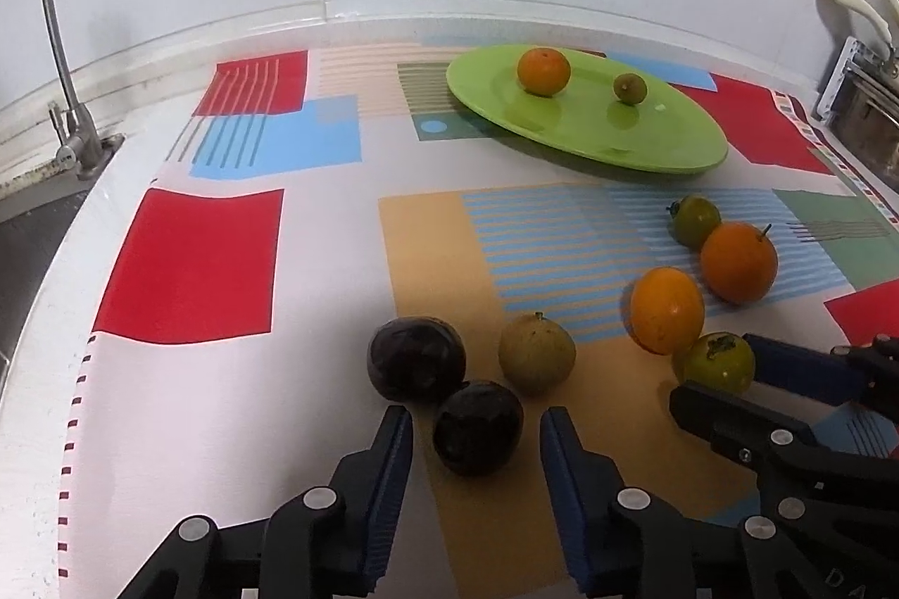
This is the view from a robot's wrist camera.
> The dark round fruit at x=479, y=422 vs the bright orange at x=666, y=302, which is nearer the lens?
the dark round fruit
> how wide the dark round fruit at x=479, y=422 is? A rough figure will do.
2 centimetres
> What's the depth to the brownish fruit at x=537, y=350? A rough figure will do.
14 centimetres
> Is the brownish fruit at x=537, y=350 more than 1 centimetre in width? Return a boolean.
true
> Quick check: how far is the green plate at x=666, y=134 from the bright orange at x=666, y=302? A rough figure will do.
21 centimetres
